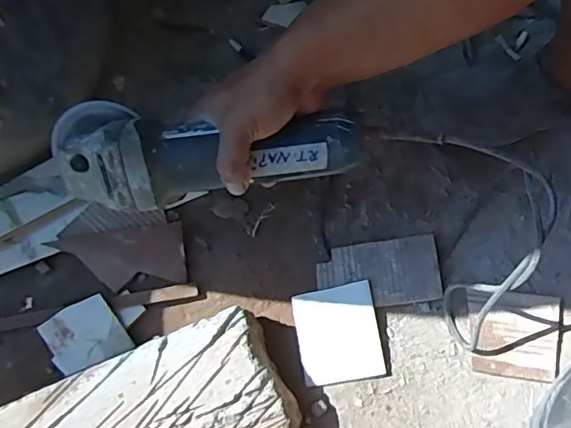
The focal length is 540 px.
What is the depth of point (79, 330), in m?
0.626
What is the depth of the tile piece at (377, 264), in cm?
63.8
